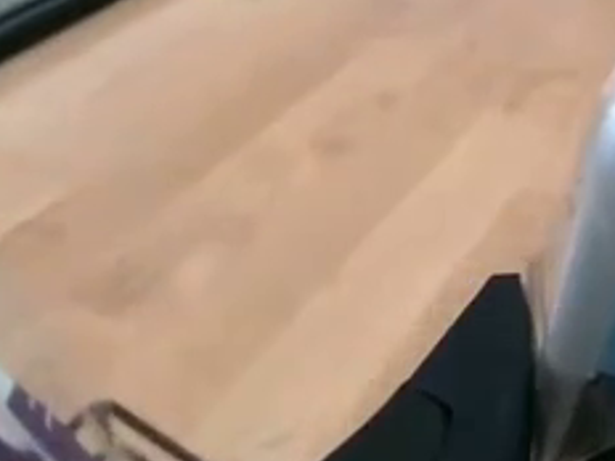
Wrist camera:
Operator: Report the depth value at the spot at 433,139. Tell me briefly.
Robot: Approximately 478mm.
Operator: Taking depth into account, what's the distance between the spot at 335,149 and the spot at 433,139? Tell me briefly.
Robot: About 56mm, straight-line.
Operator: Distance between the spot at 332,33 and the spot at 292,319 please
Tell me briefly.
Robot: It's about 235mm.
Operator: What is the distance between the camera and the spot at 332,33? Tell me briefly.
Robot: I'd estimate 556mm.
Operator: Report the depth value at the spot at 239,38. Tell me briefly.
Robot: The camera is 551mm from the spot at 239,38.
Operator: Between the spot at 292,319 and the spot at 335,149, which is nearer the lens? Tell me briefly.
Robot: The spot at 292,319.
